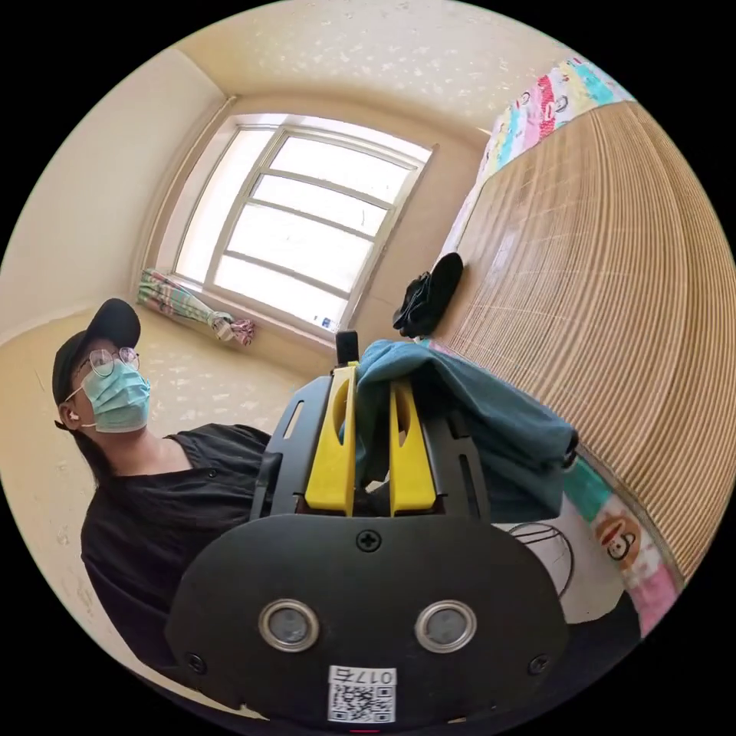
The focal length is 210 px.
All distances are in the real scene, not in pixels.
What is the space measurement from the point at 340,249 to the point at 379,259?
1.218ft

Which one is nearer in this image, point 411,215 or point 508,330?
point 508,330

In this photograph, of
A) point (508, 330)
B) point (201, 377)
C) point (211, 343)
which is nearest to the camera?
point (508, 330)

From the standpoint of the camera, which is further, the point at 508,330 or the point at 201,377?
the point at 201,377

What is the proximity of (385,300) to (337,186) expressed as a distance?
3.578ft

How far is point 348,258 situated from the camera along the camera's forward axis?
63.09 inches

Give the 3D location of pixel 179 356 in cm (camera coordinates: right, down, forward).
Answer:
(-135.3, -14.6, 118.6)

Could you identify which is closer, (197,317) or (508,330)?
(508,330)

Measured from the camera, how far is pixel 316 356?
1.762 m

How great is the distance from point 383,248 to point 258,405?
4.566 feet

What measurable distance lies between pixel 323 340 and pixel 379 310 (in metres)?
0.517

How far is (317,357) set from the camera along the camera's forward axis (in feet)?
5.802

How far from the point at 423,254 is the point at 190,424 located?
1.829 m

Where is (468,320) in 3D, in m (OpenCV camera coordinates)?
(0.285, -0.161, 0.567)

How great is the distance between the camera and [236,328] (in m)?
1.514

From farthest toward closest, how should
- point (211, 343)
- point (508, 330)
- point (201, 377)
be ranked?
point (211, 343) → point (201, 377) → point (508, 330)

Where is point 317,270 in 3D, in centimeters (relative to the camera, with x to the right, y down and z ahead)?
(-41.9, -88.7, 163.6)

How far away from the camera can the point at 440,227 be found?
133.6 centimetres

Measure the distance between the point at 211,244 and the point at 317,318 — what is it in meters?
1.414

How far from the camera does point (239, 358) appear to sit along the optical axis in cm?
158.9

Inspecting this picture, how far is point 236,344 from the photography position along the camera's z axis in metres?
1.638

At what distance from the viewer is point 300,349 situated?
173.0 centimetres

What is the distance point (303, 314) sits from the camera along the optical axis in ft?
5.745
